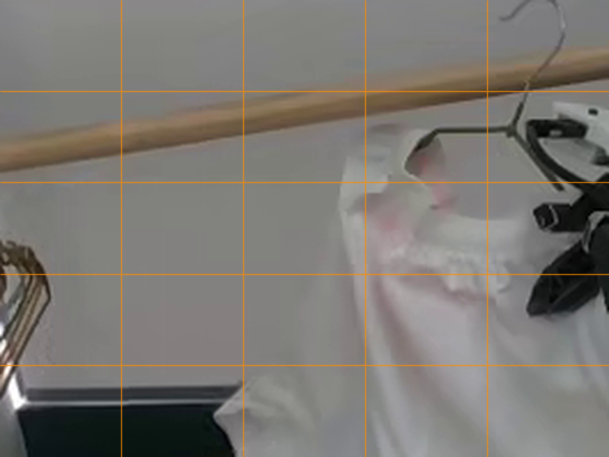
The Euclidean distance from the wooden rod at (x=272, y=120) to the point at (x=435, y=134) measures 140 mm.
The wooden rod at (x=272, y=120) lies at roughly 736 mm from the camera.
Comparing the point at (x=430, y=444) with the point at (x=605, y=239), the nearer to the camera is the point at (x=605, y=239).
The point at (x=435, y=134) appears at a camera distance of 670 mm.
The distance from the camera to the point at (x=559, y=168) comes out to 518 mm.
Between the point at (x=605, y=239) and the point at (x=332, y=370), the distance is 548 mm.
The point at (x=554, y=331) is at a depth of 565 mm.
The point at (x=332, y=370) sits 651 mm from the camera.
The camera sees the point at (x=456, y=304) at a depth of 593 mm.
